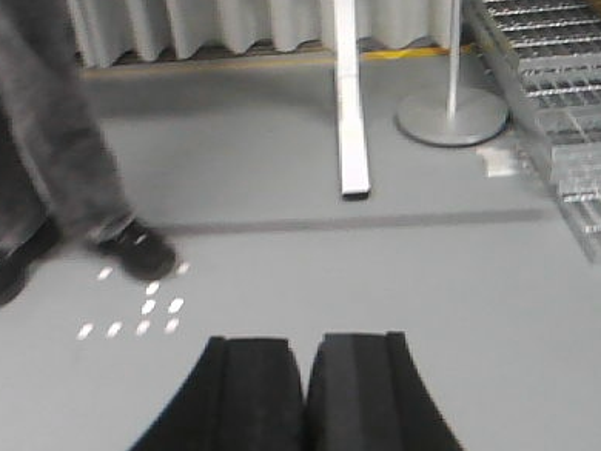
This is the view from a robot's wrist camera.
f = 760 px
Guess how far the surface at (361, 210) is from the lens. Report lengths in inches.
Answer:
About 63.8 in
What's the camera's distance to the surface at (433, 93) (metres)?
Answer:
About 1.956 m
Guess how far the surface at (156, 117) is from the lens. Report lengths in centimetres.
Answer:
About 201.1 cm
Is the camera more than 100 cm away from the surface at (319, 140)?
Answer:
Yes
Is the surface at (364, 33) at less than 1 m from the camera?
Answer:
No
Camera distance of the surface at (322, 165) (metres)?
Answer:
About 1.769 m
